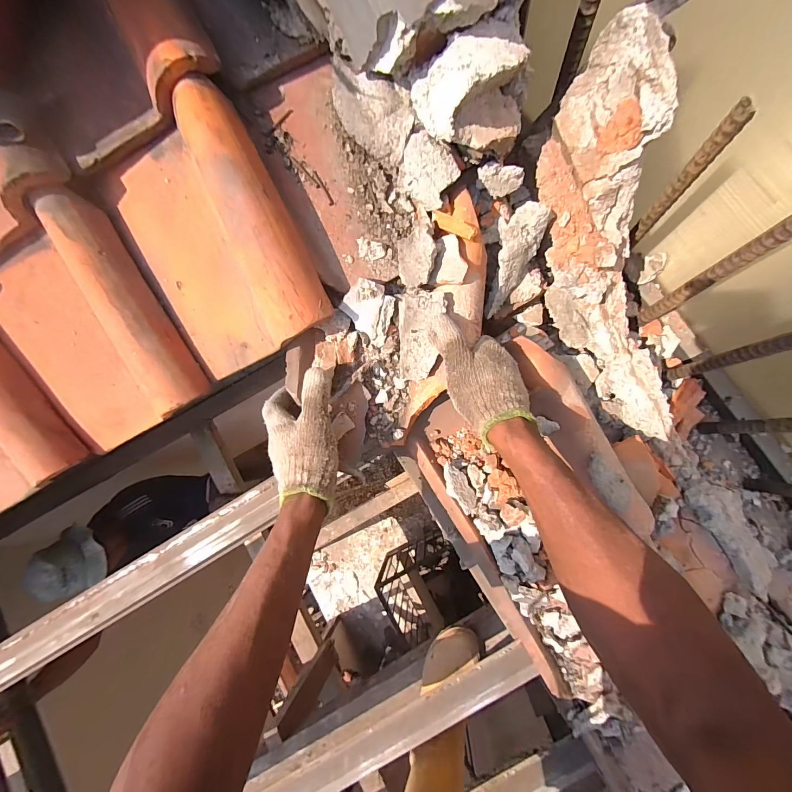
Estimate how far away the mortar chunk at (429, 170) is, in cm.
37.6
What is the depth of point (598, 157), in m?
0.345
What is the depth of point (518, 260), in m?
0.420
